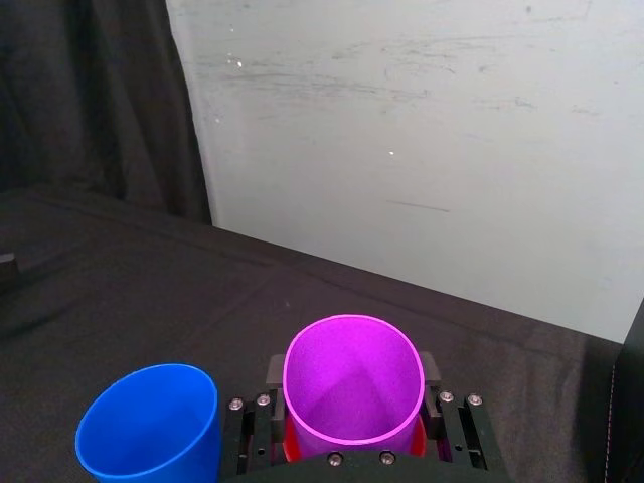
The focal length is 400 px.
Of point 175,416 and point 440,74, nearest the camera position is point 175,416.
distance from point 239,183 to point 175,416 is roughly 71.9 centimeters
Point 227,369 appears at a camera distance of 32.1 centimeters.
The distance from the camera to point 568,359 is 31.5 centimeters.
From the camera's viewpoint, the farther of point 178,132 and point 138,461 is point 178,132.
